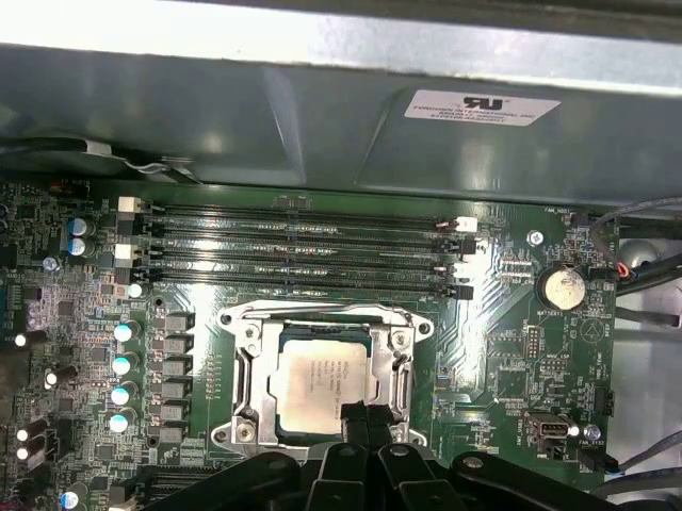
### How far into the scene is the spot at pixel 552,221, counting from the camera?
It's roughly 20.8 centimetres from the lens.

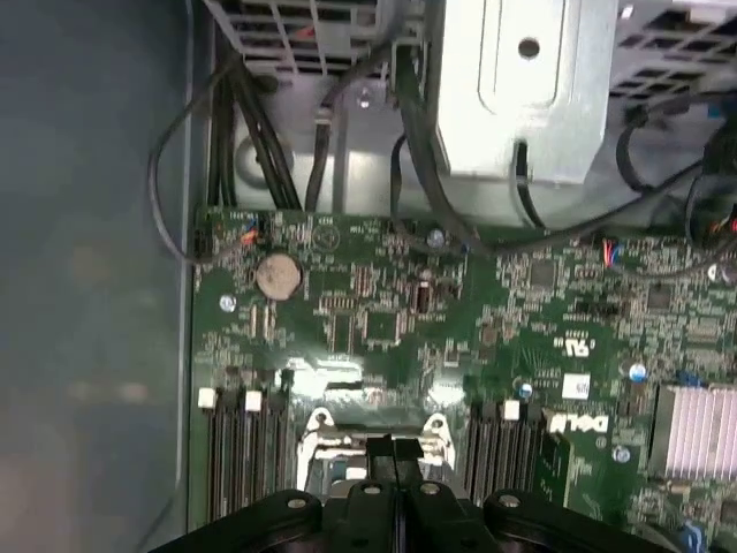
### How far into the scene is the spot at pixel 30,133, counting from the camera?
It's roughly 10.9 centimetres from the lens.

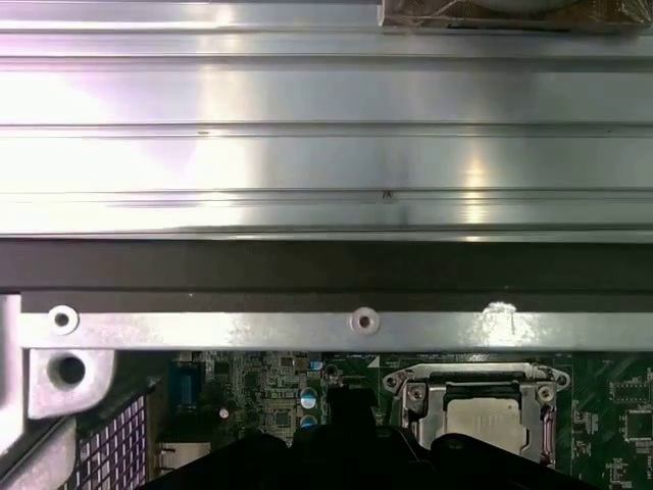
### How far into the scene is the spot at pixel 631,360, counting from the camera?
It's roughly 22.3 centimetres from the lens.

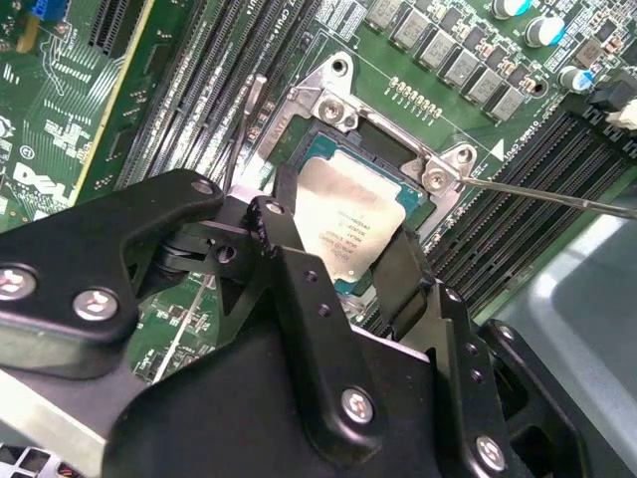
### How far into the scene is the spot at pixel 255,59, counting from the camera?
It's roughly 13.2 centimetres from the lens.

